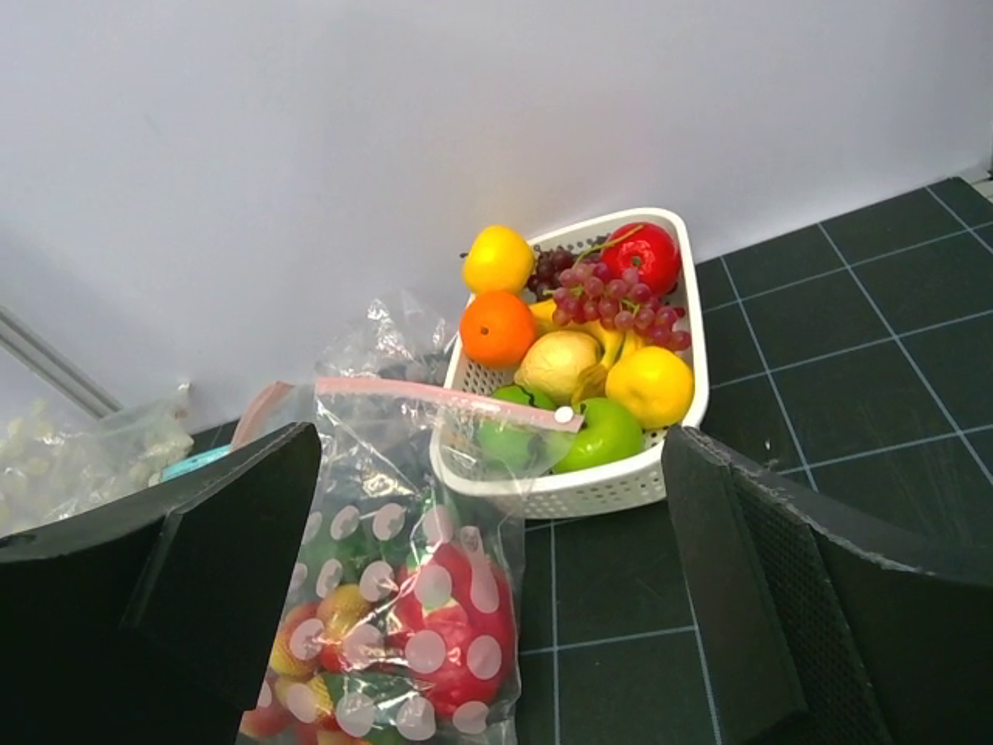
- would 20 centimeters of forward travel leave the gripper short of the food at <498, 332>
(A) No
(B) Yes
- B
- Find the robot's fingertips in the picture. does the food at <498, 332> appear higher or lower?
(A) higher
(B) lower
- A
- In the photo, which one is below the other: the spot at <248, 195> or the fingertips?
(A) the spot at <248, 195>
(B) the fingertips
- B
